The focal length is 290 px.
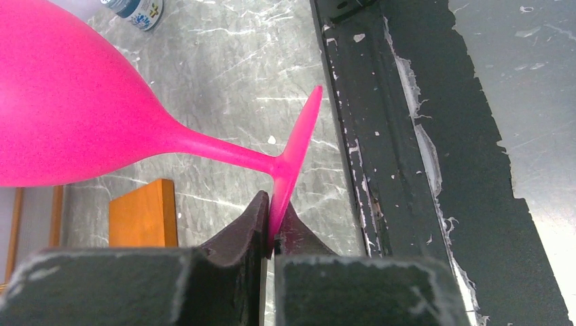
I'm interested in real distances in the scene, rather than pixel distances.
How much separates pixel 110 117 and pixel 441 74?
236 mm

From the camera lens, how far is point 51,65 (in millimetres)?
97

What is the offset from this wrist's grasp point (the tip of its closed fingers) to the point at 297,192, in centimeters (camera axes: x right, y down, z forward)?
(1.7, 1.0, 14.0)

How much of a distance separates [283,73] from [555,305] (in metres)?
0.29

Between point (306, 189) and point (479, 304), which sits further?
point (306, 189)

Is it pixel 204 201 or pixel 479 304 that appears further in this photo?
pixel 204 201

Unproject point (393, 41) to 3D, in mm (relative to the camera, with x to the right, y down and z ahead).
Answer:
(96, -111, 262)

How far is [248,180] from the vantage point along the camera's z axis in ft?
1.06

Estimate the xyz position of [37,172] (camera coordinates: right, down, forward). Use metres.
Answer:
(-0.091, 0.003, 0.106)

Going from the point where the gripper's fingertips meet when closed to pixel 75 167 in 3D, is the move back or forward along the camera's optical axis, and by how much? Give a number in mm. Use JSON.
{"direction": "back", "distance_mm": 39}

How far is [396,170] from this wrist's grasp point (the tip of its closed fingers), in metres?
0.14

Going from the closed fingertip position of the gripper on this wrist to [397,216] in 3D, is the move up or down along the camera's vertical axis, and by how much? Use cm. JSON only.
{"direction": "down", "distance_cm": 2.5}

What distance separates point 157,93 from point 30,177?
372 mm

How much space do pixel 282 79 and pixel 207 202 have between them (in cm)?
16.8

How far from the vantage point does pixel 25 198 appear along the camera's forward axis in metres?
0.61

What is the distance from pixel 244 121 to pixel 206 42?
151 mm

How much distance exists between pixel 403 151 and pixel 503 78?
0.09 meters

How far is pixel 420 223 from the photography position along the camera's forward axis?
22.7cm

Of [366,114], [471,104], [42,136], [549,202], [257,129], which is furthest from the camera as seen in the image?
[257,129]

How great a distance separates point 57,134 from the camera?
0.10 m

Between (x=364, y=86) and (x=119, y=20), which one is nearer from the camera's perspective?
(x=364, y=86)

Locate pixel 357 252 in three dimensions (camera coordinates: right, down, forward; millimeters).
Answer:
(60, 75, 250)

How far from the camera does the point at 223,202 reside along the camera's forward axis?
0.34 m

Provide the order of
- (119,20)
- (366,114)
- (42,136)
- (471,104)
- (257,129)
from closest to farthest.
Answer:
(42,136)
(471,104)
(366,114)
(257,129)
(119,20)

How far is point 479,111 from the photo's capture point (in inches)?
8.56

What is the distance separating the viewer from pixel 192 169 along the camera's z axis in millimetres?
374

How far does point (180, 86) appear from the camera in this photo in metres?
0.42
